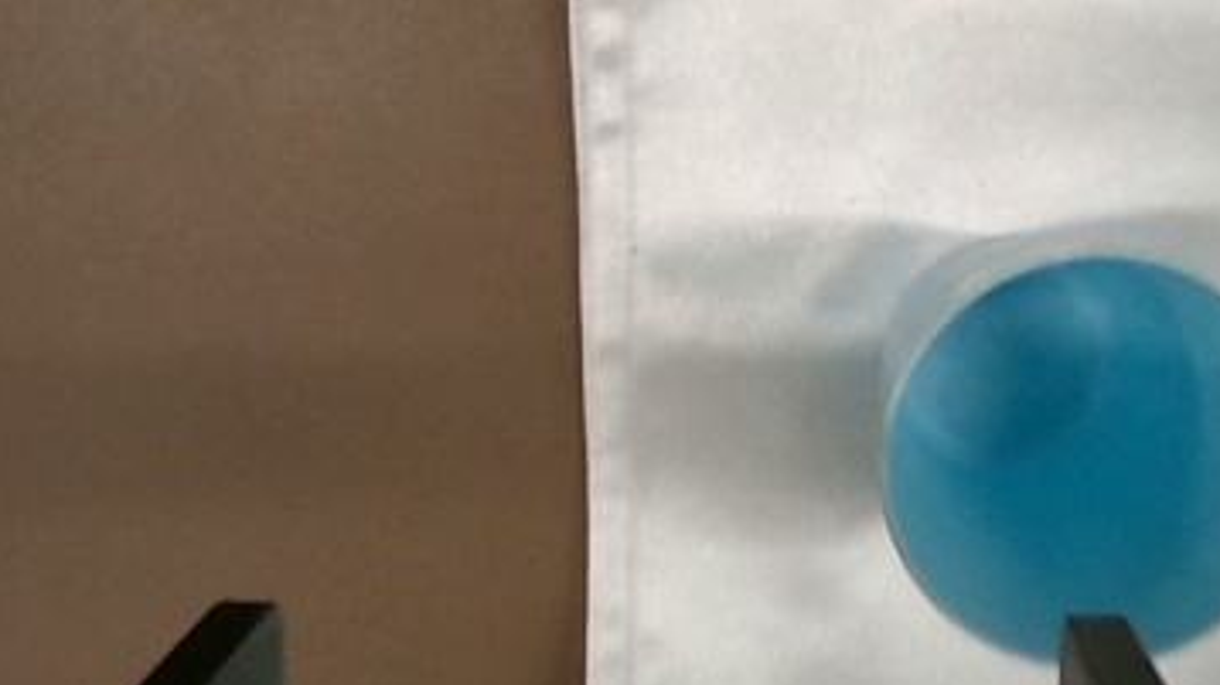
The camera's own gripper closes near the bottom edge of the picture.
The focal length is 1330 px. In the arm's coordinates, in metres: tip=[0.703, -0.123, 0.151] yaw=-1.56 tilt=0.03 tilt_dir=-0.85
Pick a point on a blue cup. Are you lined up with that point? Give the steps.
Blue cup: at (1092, 417)
Spot straight below the gripper: (698, 397)
Error right in the picture ≈ 0.093 m
Error up in the picture ≈ -0.007 m
Picture right, in the arm's axes = (cos(yaw), sin(yaw)) = (cos(-1.56), sin(-1.56)) = (0.011, -1.000)
Picture up, in the arm's axes = (-sin(yaw), cos(yaw)) = (1.000, 0.011)
Move = error right × picture right + error up × picture up = 0.093 × (0.011, -1.000) + (-0.007) × (1.000, 0.011) = (-0.006, -0.093) m
Target = tip + move = (0.703, -0.123) + (-0.006, -0.093) = (0.697, -0.216) m
Length of the move = √((-0.006)² + (-0.093)²) = 0.093 m
Lined up (within 0.02 m)? 0.093 ≥ 0.02, so no
